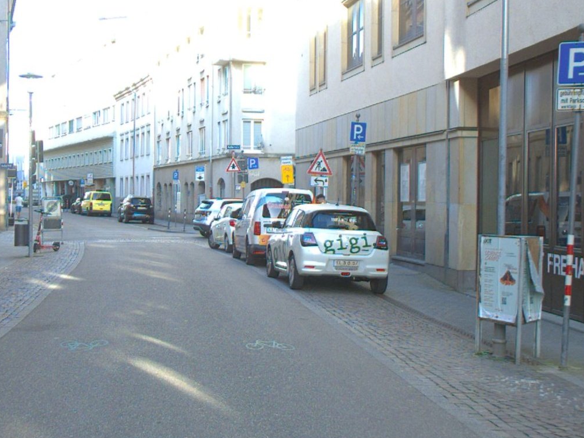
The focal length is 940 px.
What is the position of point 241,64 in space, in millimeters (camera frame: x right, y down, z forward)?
(-2481, -7234, 45994)

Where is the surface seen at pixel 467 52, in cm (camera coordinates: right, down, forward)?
(338, -308, 1858)

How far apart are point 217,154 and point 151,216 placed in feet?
35.3

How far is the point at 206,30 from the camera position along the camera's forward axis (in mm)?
51014

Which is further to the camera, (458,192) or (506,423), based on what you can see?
(458,192)

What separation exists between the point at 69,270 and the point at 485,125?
9.17 m

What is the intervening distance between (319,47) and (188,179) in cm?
2568

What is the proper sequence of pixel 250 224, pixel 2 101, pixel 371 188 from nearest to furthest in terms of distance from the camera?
1. pixel 250 224
2. pixel 371 188
3. pixel 2 101

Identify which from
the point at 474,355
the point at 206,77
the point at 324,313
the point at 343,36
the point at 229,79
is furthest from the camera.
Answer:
the point at 206,77

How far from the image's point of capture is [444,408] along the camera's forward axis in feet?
24.0

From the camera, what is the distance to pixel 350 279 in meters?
16.7

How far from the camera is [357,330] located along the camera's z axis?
11.6 meters

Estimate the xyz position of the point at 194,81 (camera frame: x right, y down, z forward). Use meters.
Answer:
(-5.65, -7.62, 54.18)

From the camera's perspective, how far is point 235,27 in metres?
45.3

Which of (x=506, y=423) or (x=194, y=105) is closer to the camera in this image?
(x=506, y=423)

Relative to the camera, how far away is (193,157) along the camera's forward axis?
54.0 m

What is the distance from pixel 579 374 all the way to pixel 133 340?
4.55 metres

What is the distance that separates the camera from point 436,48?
67.9 ft

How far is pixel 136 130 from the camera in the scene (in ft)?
241

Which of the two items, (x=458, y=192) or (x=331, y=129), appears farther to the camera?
(x=331, y=129)

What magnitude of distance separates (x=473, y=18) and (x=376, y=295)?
5.48 meters

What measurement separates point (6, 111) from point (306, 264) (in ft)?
99.3

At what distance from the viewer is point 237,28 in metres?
50.0
